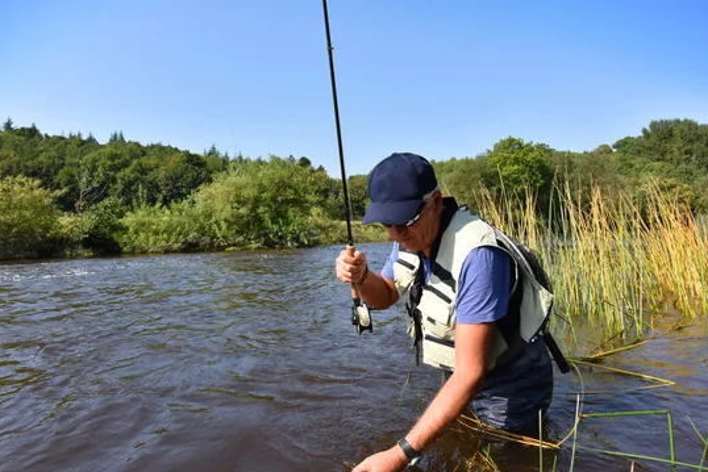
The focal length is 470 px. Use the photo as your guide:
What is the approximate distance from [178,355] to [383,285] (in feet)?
11.8

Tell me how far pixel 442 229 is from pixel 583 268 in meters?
4.69

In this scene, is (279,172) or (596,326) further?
(279,172)

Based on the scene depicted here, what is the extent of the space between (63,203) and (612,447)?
85.1 meters

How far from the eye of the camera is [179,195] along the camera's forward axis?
76251 millimetres

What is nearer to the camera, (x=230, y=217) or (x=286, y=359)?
(x=286, y=359)

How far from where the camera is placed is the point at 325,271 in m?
16.1

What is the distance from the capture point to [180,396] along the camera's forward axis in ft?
14.6

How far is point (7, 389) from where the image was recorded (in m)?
4.80

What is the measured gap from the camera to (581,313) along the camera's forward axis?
6.74 meters

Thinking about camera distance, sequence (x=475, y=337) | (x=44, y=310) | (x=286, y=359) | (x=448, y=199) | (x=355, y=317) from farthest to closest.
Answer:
(x=44, y=310) > (x=286, y=359) > (x=355, y=317) > (x=448, y=199) > (x=475, y=337)

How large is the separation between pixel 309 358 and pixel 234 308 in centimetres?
386

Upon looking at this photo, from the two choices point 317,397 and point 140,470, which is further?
point 317,397

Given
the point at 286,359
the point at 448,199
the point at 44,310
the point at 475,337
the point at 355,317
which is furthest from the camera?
the point at 44,310

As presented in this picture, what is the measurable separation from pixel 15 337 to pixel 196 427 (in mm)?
4944

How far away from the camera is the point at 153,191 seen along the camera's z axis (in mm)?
77135

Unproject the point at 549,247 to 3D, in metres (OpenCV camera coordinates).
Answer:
(2.85, 0.17, 6.82)

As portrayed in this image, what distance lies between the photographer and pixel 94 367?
545cm

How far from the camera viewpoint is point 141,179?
78284mm

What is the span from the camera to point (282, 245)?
3002 centimetres

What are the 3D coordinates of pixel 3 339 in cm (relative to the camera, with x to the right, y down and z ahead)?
(-501, 149, 691)

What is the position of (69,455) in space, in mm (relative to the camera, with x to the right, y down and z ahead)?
(-1988, 1535, 3353)

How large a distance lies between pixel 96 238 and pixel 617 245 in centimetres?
2662
